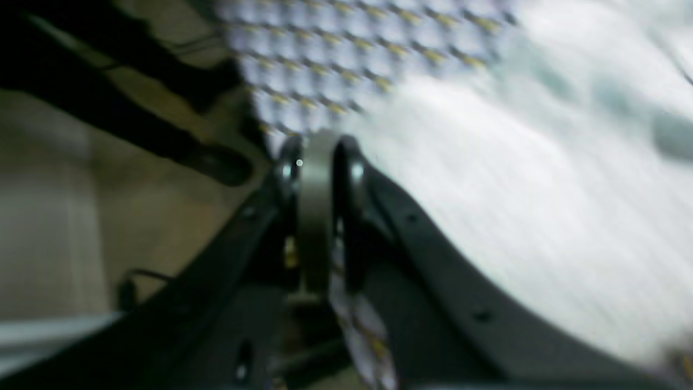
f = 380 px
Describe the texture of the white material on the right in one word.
Wrinkled
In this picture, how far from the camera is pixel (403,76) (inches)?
around 10.1 inches
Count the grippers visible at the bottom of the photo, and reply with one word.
One
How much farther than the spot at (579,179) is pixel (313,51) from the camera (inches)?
around 3.1 inches
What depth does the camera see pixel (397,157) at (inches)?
around 9.5 inches
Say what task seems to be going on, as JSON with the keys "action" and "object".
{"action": "handling", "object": "white cloth"}
